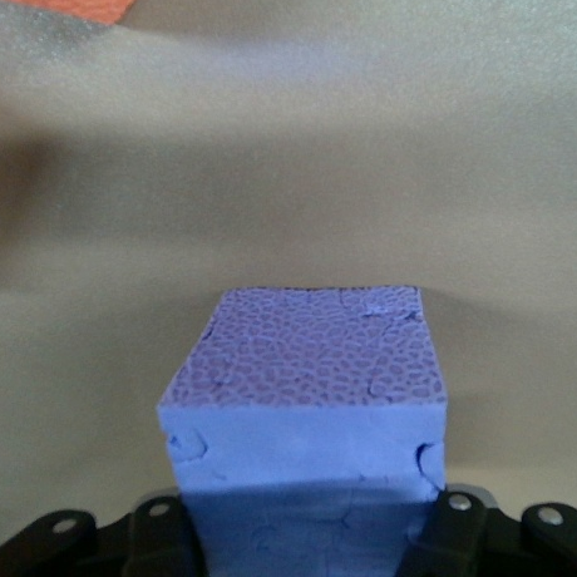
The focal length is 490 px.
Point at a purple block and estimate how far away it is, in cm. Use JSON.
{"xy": [304, 408], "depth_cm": 10.0}
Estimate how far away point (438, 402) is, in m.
0.099
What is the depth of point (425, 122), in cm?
13.2
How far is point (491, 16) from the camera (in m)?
0.122
